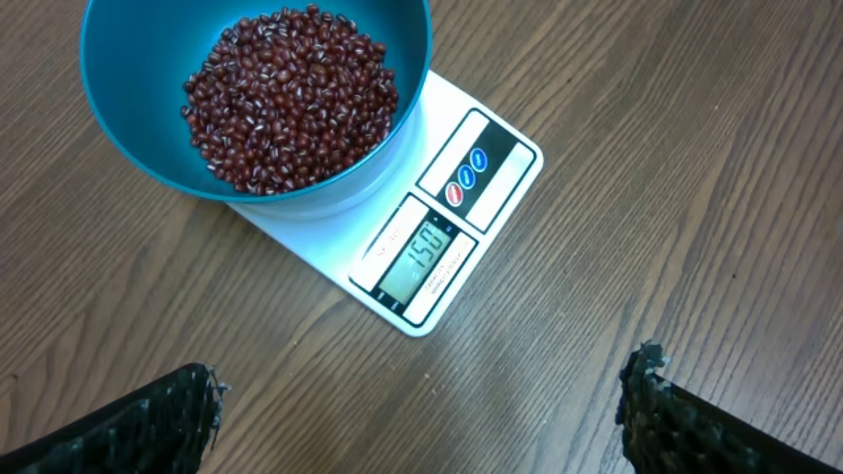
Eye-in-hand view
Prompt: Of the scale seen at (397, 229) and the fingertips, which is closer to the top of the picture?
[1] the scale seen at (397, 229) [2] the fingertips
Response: 1

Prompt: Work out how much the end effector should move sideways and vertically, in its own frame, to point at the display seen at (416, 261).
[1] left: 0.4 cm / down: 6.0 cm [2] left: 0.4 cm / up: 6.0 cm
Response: 1

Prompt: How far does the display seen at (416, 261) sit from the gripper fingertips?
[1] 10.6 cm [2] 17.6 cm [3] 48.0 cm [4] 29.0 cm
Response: 2

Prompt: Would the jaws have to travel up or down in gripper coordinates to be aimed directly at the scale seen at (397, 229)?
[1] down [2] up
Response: 1

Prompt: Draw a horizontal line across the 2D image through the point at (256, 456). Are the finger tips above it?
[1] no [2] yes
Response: 2

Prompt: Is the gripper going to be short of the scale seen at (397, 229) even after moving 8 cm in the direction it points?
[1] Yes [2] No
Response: 1

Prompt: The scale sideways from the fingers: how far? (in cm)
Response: Left: 1.6 cm.

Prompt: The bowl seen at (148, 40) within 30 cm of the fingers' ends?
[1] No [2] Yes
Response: 2

